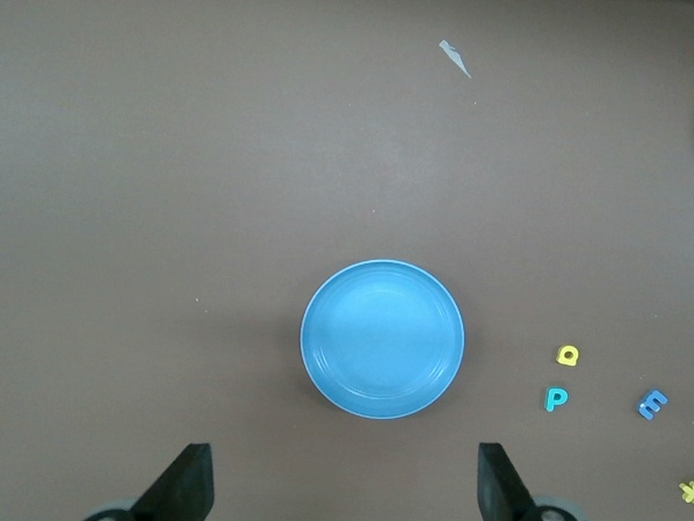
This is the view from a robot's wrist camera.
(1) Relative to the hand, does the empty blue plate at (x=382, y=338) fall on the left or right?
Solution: right
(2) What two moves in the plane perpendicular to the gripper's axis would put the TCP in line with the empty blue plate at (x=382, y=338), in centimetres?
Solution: right by 1.9 cm and down by 4.1 cm
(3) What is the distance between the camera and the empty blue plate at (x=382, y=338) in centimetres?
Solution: 56.2 cm
